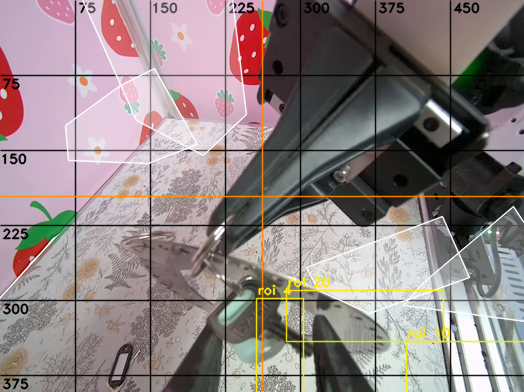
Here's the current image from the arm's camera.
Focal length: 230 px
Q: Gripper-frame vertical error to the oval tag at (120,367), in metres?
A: down: 0.266
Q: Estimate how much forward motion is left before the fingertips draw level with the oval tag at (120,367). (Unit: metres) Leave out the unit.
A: 0.134
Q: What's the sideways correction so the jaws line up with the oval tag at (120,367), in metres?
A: left: 0.208
